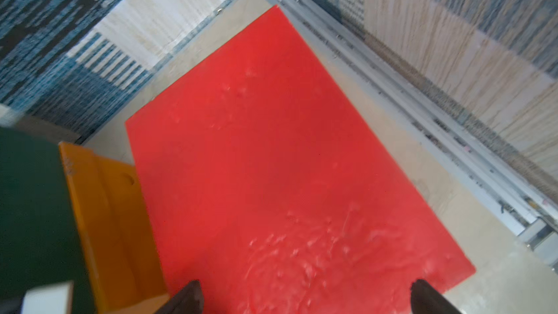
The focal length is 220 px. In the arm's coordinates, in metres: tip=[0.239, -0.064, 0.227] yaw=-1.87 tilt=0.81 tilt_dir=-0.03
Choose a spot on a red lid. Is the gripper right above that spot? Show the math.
Red lid: at (284, 161)
Going straight down, the gripper lands at: (339, 271)
Offset right in the picture: about -0.053 m
Offset up in the picture: about 0.096 m
Picture right, in the arm's axes = (cos(yaw), sin(yaw)) = (cos(-1.87), sin(-1.87)) = (-0.295, -0.956)
Picture up, in the arm's axes = (-sin(yaw), cos(yaw)) = (0.956, -0.295)
Move = offset right * picture right + offset up * picture up = -0.053 * (-0.295, -0.956) + 0.096 * (0.956, -0.295) = (0.107, 0.022) m
Goal = tip + move = (0.239, -0.064) + (0.107, 0.022) = (0.346, -0.042) m
Length of the move = sqrt(0.107^2 + 0.022^2) = 0.109 m
Lined up (within 0.02 m)? 0.109 >= 0.02, so no
